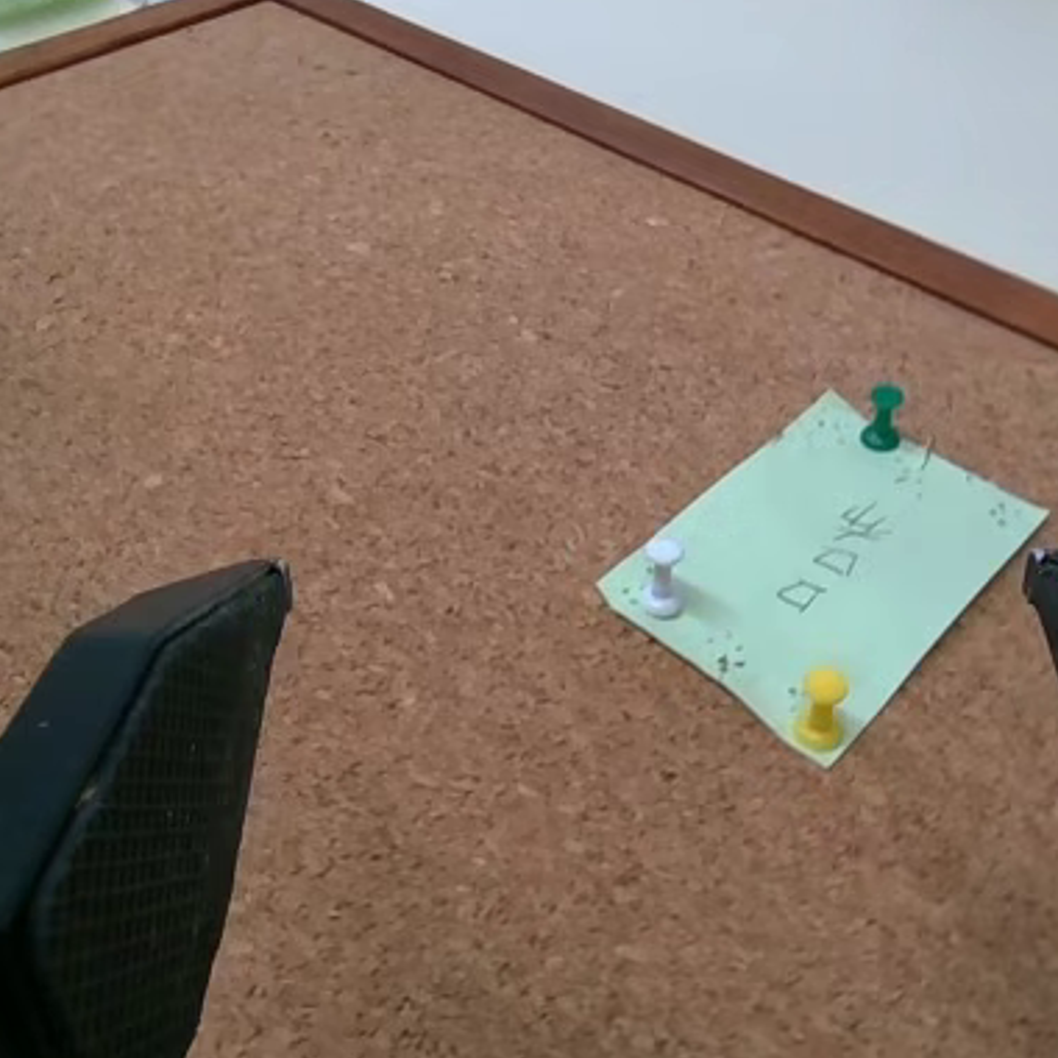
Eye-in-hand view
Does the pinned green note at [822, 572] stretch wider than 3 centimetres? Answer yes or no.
yes
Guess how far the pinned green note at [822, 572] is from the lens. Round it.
0.19 metres from the camera.
